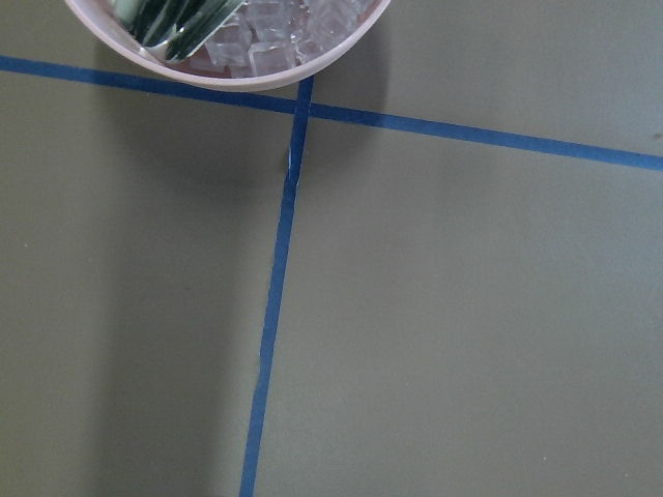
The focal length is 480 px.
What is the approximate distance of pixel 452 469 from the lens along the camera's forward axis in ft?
1.16

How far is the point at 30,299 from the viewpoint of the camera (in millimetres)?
340

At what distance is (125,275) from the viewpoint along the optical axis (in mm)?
341

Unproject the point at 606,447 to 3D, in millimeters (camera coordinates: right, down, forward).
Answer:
(204, 150, 356)

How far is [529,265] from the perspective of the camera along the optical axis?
350 millimetres

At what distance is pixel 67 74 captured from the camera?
0.33 metres

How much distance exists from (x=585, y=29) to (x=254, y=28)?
238 mm

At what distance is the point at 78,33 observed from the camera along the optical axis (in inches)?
13.13

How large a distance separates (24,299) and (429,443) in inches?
12.19

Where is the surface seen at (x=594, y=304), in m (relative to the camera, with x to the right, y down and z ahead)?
(0.192, 0.043, 0.352)

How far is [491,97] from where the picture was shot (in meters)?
0.34

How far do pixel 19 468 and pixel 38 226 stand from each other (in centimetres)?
17.6

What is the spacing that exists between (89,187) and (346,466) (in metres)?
0.27

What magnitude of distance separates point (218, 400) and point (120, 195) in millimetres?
162

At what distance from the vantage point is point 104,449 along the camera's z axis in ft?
1.13

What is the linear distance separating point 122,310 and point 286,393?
0.13 metres

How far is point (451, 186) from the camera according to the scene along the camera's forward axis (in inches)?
13.61

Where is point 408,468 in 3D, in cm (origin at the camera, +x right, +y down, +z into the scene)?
(5.6, 16.3, 35.2)
